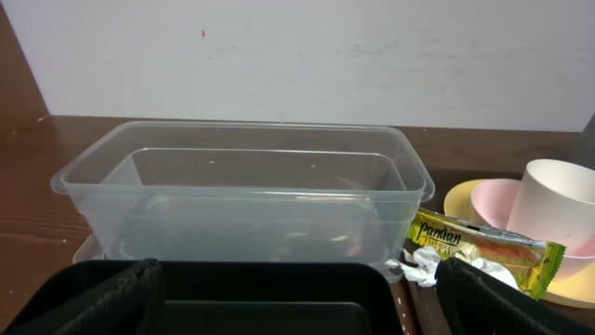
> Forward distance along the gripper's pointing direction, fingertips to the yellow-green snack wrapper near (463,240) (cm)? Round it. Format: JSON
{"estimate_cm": 15}
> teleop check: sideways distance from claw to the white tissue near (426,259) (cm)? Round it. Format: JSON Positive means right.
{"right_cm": 11}
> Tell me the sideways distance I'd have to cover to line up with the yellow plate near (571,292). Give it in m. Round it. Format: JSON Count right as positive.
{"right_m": 0.24}
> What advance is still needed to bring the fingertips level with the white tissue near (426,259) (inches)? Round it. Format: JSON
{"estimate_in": 5}
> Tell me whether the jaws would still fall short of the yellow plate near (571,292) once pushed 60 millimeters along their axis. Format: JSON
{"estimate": true}
